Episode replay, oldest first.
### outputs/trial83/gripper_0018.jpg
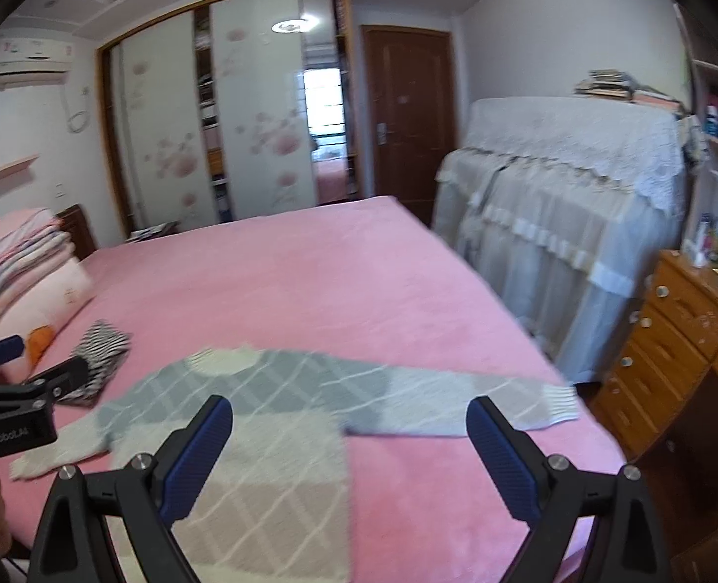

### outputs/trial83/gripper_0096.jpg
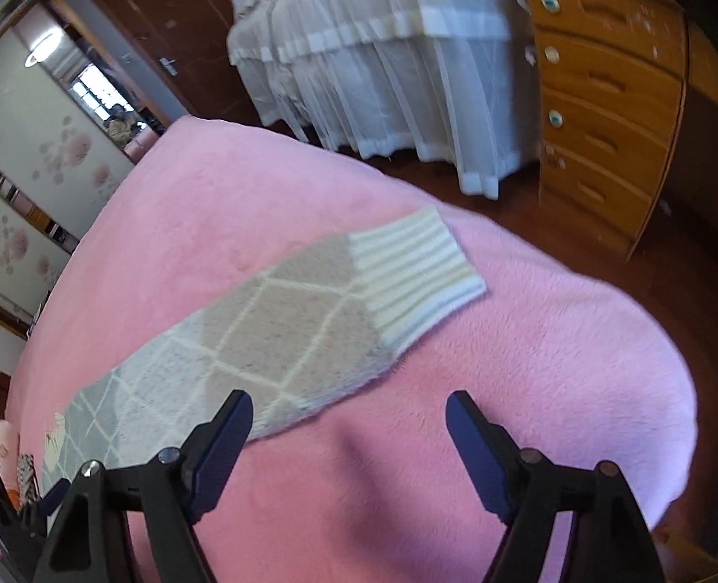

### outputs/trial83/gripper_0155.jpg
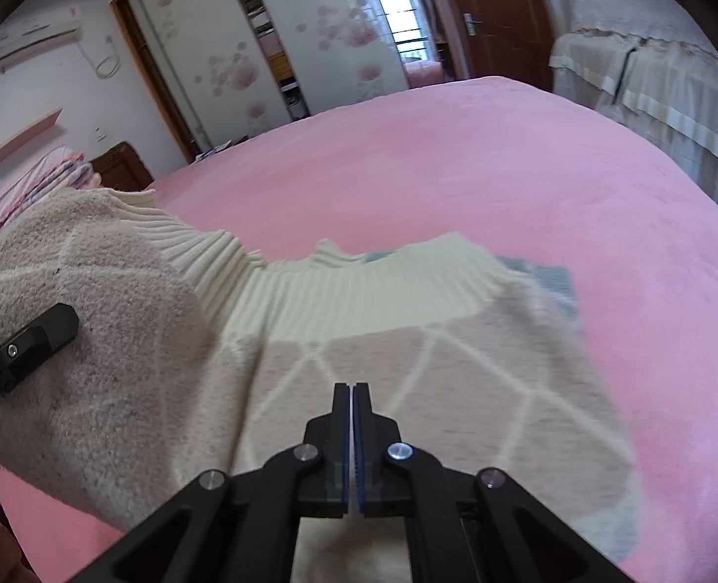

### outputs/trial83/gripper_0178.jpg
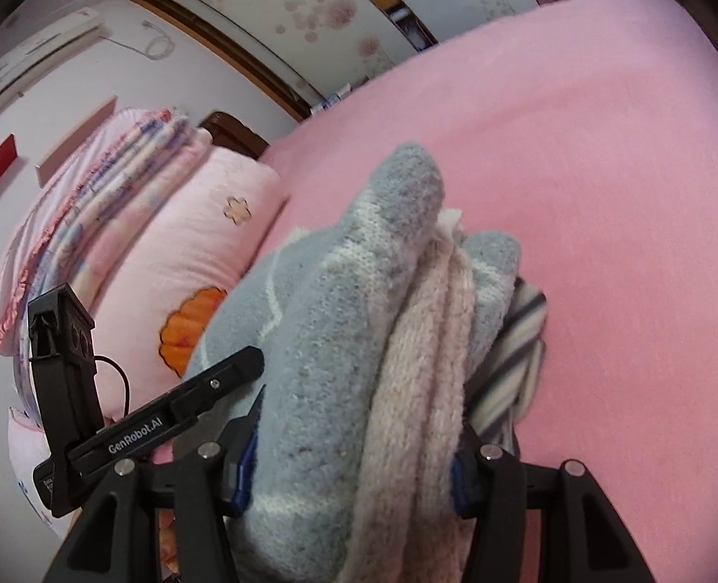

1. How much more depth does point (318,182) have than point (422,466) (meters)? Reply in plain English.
The extra depth of point (318,182) over point (422,466) is 0.5 m.
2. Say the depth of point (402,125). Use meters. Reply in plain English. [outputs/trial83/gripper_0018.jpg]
Relative to the camera, point (402,125) sits at a depth of 2.6 m.
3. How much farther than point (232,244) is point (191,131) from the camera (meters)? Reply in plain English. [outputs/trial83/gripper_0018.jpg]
The depth of point (191,131) exceeds that of point (232,244) by 0.5 m.
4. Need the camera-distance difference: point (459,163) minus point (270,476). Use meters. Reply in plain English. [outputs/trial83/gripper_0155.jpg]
Subtracting the depth of point (270,476) from that of point (459,163) gives 0.3 m.
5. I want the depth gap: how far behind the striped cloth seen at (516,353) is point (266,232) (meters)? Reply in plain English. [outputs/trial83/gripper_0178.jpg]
The offset in depth of point (266,232) relative to the striped cloth seen at (516,353) is 0.5 m.
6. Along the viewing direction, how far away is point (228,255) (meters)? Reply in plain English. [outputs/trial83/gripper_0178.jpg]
Point (228,255) is at a depth of 0.5 m.
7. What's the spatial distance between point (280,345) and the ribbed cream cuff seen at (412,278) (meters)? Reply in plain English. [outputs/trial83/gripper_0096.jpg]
Between point (280,345) and the ribbed cream cuff seen at (412,278), the distance is 0.1 m.
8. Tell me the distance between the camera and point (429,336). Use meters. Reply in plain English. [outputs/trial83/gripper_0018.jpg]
The camera sees point (429,336) at a depth of 0.6 m.
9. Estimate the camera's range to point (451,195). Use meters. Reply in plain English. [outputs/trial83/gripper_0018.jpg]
The depth of point (451,195) is 1.8 m.
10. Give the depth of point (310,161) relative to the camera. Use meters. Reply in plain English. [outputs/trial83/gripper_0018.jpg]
Point (310,161) sits 2.1 m from the camera.
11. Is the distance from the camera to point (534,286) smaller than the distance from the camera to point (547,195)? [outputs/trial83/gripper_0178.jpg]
Yes.
